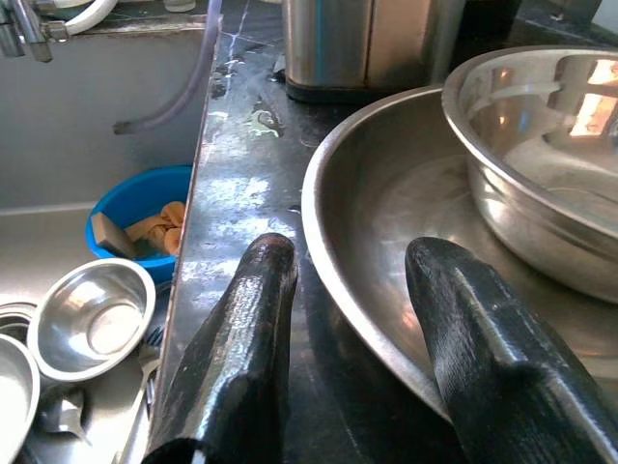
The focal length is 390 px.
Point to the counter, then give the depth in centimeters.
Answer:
(240,192), 18.8 centimeters

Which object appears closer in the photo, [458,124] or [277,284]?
[277,284]

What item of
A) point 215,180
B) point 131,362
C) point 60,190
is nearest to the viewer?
point 215,180

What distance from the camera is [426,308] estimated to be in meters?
0.085

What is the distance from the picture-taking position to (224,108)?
251mm

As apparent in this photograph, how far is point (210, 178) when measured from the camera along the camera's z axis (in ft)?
0.648

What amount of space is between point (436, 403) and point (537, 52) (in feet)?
0.480

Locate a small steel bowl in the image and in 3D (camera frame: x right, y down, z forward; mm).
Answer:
[93, 325], at (-218, 101, 397)

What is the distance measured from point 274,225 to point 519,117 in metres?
0.116

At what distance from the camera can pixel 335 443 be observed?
0.108 meters

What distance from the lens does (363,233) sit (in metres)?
0.157

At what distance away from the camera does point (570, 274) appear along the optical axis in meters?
0.123

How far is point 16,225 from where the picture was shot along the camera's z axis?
0.510 metres

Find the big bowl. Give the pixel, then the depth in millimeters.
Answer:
(386, 250), 152 millimeters

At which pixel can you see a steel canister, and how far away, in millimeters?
[367,43], 223 millimeters

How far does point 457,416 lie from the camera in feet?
0.235

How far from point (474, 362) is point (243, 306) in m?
0.040

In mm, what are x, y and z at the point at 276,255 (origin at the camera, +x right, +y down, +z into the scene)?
(-6, 6, 86)

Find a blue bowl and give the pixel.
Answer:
(134,217)

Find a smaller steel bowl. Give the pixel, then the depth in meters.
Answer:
(550, 164), 0.166 meters

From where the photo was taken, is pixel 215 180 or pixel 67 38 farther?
pixel 67 38

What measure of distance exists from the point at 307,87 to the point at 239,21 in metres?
0.163

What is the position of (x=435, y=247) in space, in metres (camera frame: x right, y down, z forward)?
(0.030, 0.005, 0.089)
